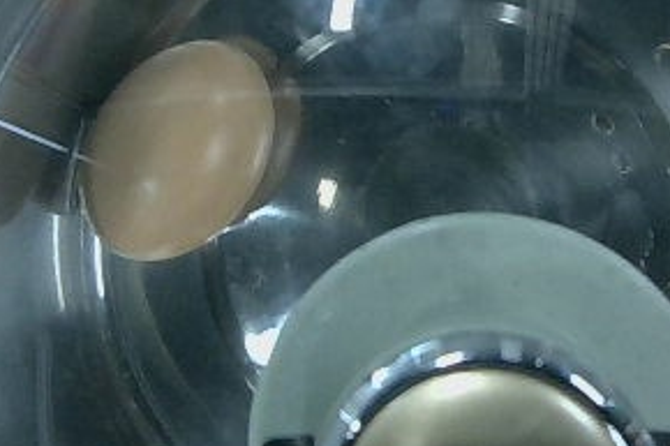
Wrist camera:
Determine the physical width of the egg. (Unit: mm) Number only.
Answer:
45
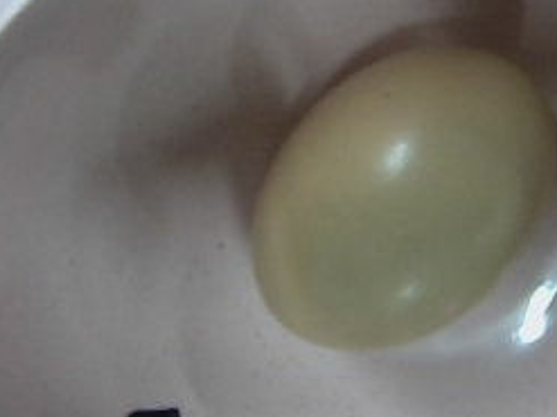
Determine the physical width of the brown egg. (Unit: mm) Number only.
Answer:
56
